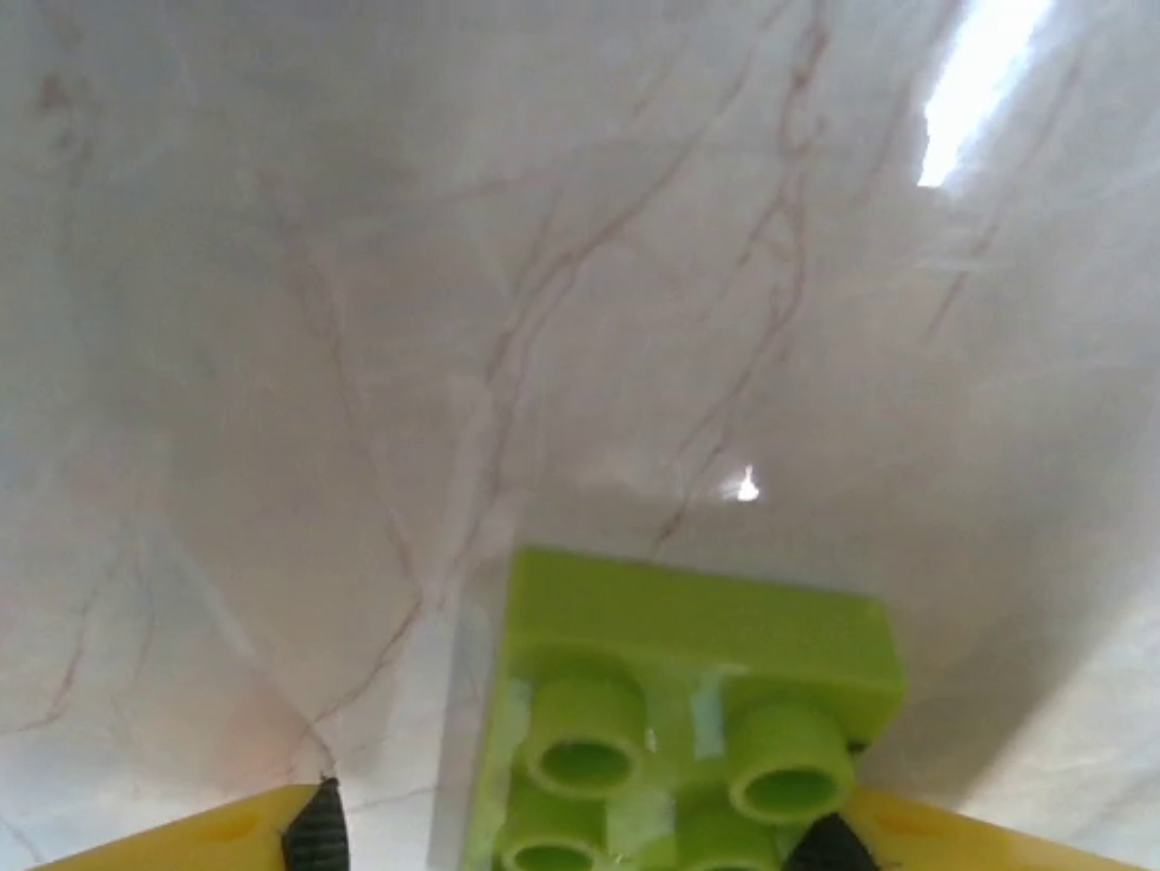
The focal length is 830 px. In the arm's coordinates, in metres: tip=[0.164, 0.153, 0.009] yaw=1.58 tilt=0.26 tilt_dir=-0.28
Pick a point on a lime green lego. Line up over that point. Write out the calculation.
Lime green lego: at (675, 812)
Spot straight below the gripper: (563, 823)
Gap right in the picture ≈ 0.010 m
Gap up in the picture ≈ 0.017 m
Picture right, in the arm's axes = (cos(yaw), sin(yaw)) = (cos(1.58), sin(1.58)) = (-0.009, 1.000)
Picture up, in the arm's axes = (-sin(yaw), cos(yaw)) = (-1.000, -0.009)
Move = gap right × picture right + gap up × picture up = 0.010 × (-0.009, 1.000) + 0.017 × (-1.000, -0.009) = (-0.017, 0.010) m
Target = tip + move = (0.164, 0.153) + (-0.017, 0.010) = (0.147, 0.163) m
Distance to move = √((-0.017)² + 0.010²) = 0.01972 m
Lined up to begin with (within 0.02 m)? 0.01972 < 0.02, so yes
